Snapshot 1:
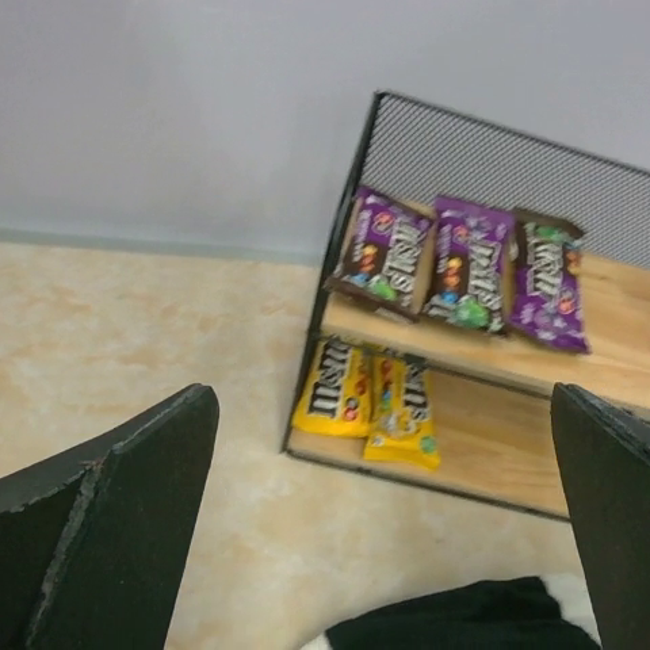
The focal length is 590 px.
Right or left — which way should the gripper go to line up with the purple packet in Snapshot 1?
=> Right.
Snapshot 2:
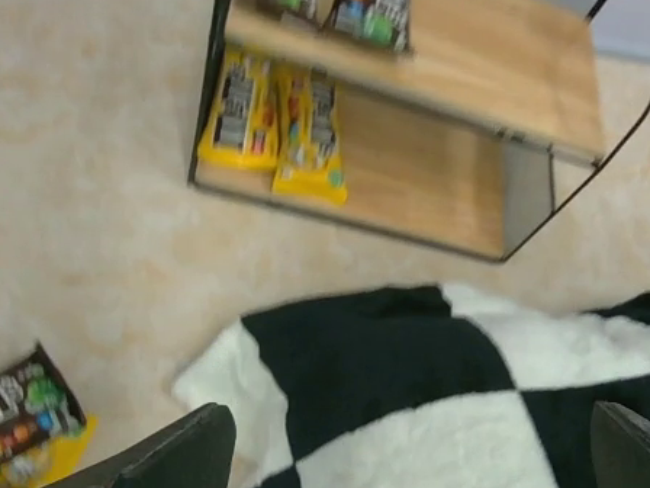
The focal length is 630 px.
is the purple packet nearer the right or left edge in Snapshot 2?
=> Left.
